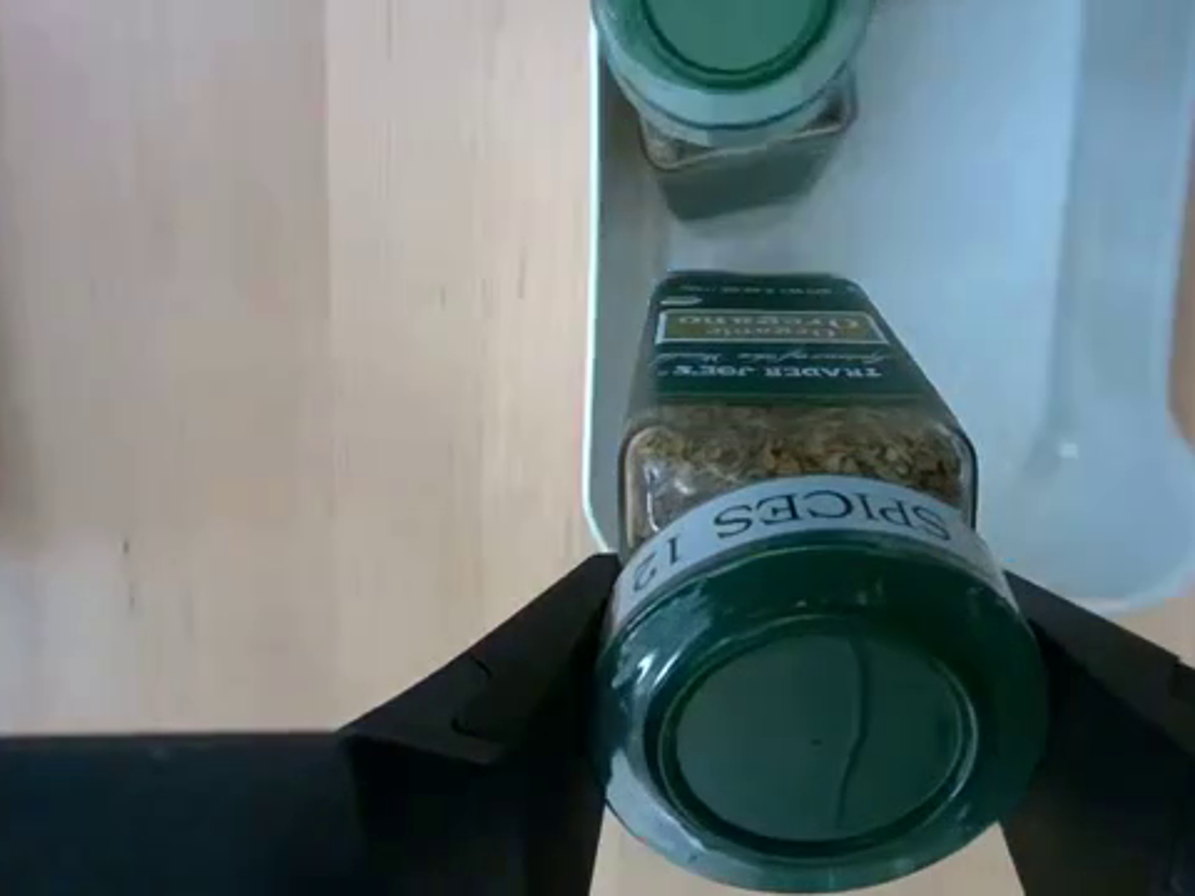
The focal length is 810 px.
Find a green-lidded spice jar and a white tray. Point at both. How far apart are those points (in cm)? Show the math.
Green-lidded spice jar: pixel (822, 675), depth ~ 7.4 cm
White tray: pixel (994, 207), depth ~ 23.6 cm
Gap in the image plane ~ 12.1 cm
Depth gap = 23.6 - 7.4 = 16.2 cm
Total distance = sqrt(gap in the image plane**2 + depth gap**2) = sqrt(12.1**2 + 16.2**2) = 20.2 cm
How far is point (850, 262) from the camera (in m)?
0.24
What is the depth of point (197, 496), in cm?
25.2
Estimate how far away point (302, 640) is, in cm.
26.1
